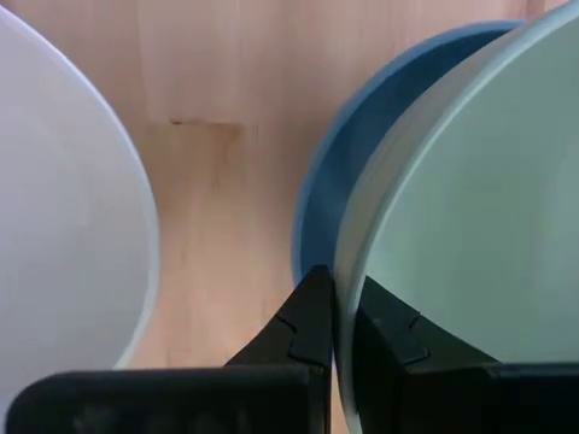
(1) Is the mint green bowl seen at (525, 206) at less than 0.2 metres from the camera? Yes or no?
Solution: Yes.
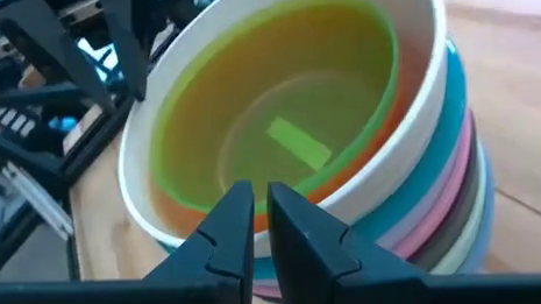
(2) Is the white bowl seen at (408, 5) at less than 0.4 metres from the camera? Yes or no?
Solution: Yes.
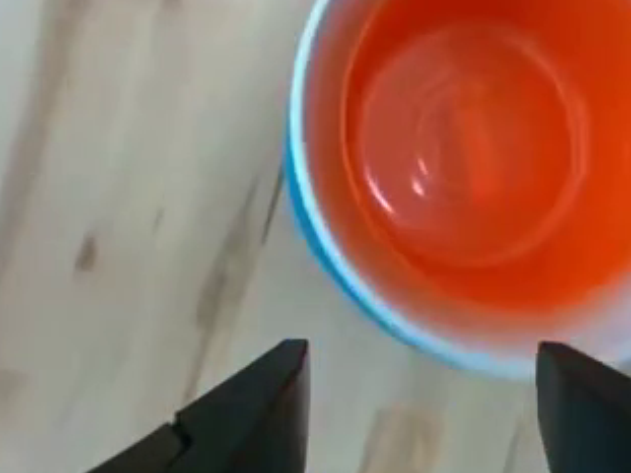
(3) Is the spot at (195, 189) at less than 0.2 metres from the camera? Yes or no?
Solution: No.
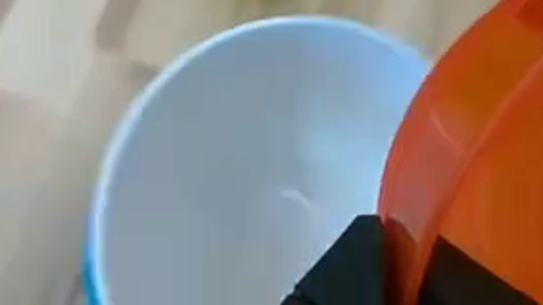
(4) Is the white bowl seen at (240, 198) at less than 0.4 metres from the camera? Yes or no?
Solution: Yes.
